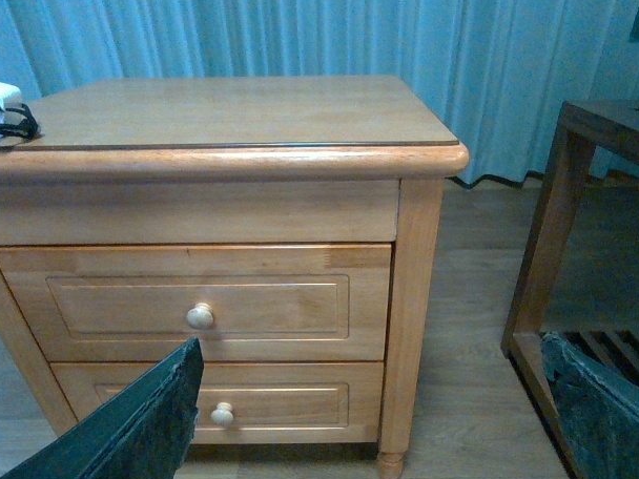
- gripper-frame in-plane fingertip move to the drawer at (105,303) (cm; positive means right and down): -24, 19
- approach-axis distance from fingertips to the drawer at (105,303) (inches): 11
